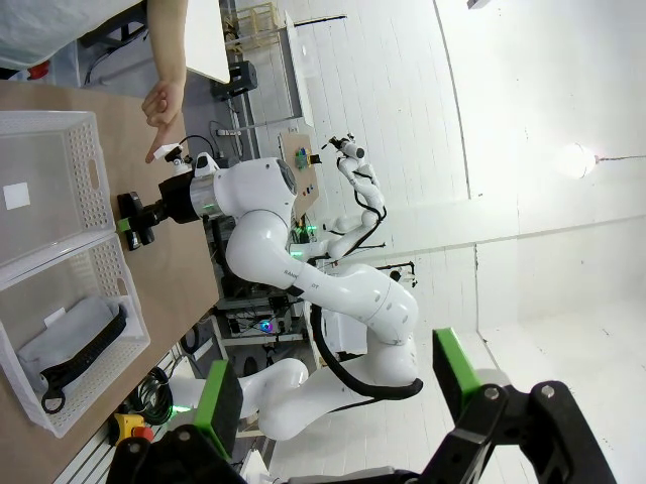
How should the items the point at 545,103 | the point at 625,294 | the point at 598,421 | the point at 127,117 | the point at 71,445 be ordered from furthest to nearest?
the point at 625,294, the point at 545,103, the point at 598,421, the point at 127,117, the point at 71,445

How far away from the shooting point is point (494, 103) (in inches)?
147.48

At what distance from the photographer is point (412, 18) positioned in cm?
363.8

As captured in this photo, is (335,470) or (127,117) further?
(335,470)

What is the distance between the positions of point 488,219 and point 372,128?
5.736 feet

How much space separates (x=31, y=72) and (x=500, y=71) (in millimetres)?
4412

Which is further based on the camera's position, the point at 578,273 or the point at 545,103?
the point at 578,273

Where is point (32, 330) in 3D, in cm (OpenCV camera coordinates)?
(-42.9, 12.2, 40.9)

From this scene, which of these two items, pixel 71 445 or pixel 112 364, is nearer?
pixel 71 445

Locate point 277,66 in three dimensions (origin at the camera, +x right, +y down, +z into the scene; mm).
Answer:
(-570, -2223, 4087)

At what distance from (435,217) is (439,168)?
0.58 metres

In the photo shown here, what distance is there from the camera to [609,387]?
8.944ft

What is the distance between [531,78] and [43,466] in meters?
4.94

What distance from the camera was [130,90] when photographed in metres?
1.96

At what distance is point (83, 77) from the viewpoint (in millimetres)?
1502

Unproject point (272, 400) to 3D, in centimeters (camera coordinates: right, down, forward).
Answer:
(-12.4, 36.7, 82.2)

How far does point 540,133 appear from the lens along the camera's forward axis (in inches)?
146.73

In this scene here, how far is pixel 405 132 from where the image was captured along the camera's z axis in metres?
4.02

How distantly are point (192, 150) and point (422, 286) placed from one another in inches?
122.44

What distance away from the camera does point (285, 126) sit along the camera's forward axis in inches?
170.67

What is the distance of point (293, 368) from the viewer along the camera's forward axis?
928mm

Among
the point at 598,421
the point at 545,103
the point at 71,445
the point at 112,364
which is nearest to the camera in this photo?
the point at 71,445

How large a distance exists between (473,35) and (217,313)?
409.7 centimetres
